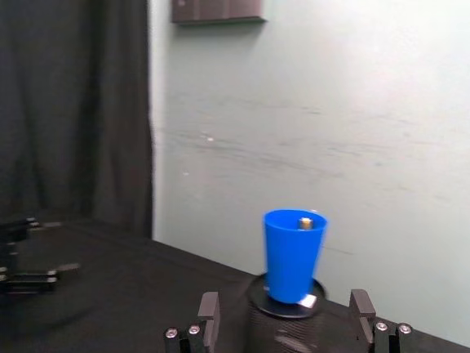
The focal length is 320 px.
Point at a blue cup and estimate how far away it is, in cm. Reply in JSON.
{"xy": [292, 247], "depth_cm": 29.1}
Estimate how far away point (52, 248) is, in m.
0.594
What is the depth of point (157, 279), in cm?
52.6
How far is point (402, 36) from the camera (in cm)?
63.5
